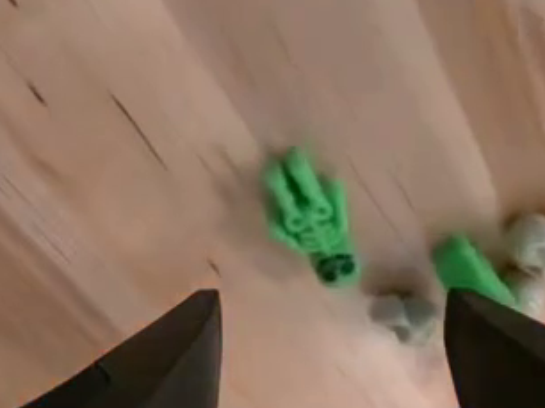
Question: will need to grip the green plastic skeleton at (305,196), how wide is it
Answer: 0.018 metres

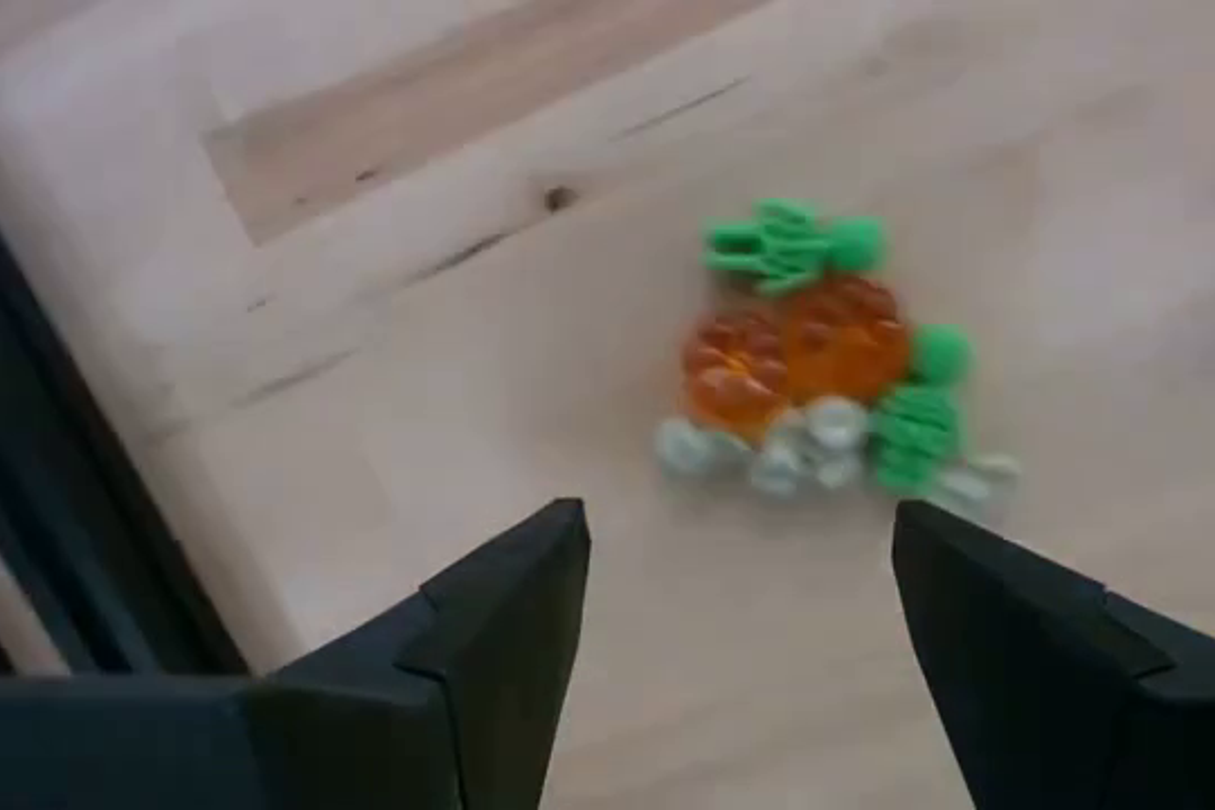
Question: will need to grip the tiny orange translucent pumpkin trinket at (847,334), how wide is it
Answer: 0.025 metres

